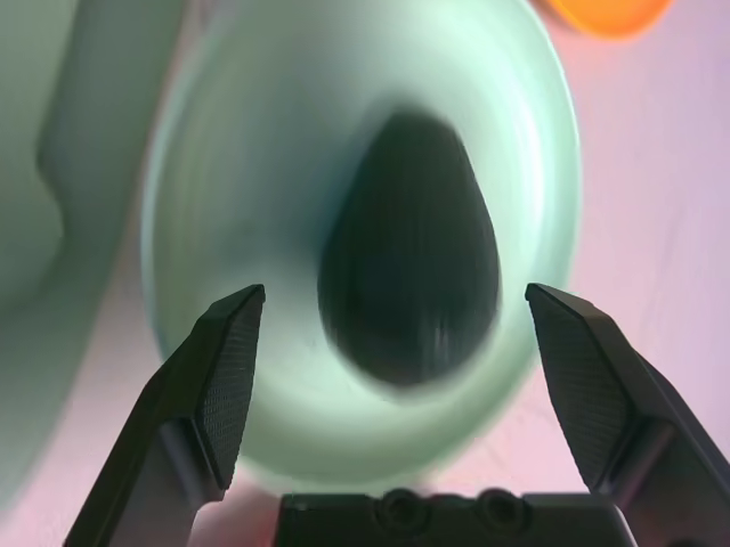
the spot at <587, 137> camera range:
23.7 cm.
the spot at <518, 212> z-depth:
20.6 cm.
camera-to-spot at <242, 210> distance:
13.8 cm.
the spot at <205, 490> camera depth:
8.6 cm.
